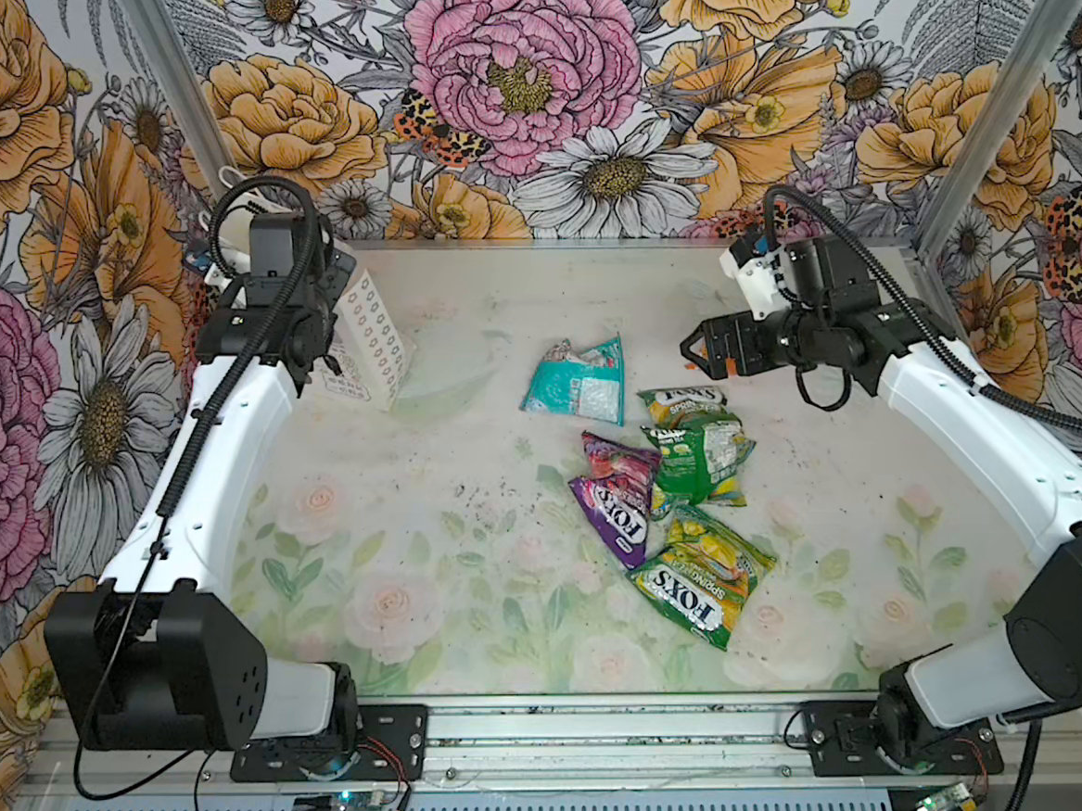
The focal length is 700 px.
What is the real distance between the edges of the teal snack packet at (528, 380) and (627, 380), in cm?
14.4
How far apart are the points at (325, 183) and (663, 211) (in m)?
0.58
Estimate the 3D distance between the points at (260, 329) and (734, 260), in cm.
48.1
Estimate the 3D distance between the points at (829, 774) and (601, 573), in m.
0.31
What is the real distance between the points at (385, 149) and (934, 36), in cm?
82.8
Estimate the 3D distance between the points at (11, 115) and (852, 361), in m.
0.85
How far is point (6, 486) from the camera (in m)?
0.71
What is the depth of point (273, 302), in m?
0.54
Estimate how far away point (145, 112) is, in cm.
95.3
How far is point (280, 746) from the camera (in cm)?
69.0
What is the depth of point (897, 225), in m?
1.26
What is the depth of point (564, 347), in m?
1.03
